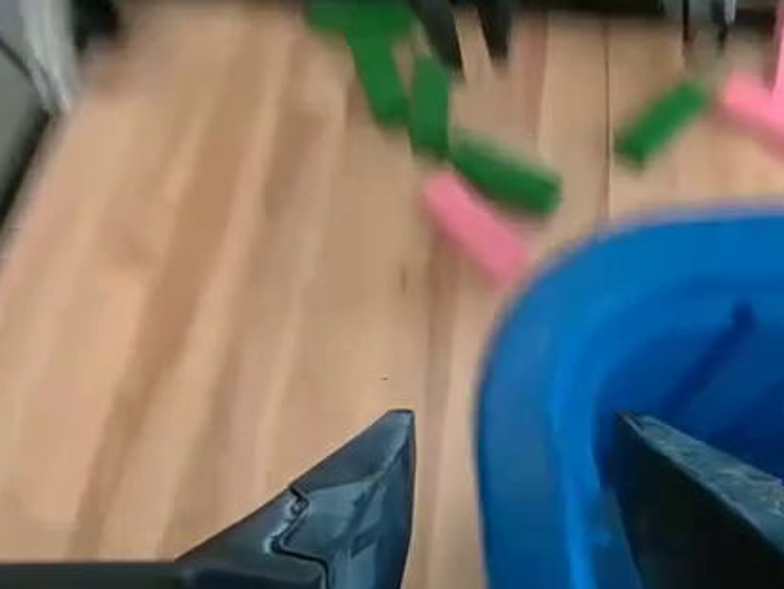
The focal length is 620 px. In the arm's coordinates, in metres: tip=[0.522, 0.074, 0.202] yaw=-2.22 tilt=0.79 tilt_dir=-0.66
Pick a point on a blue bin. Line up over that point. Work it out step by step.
Blue bin: at (752, 365)
Spot straight below the gripper: (516, 441)
Offset right in the picture ≈ 0.067 m
Offset up in the picture ≈ 0.029 m
Picture right, in the arm's axes = (cos(yaw), sin(yaw)) = (cos(-2.22), sin(-2.22)) = (-0.605, -0.797)
Picture up, in the arm's axes = (-sin(yaw), cos(yaw)) = (0.797, -0.605)
Move = offset right · picture right + offset up · picture up = 0.067 · (-0.605, -0.797) + 0.029 · (0.797, -0.605) = (-0.017, -0.071) m
Goal = tip + move = (0.522, 0.074) + (-0.017, -0.071) = (0.505, 0.003) m
Distance to move = √((-0.017)² + (-0.071)²) = 0.073 m
Lined up to begin with (within 0.02 m)? 0.073 ≥ 0.02, so no
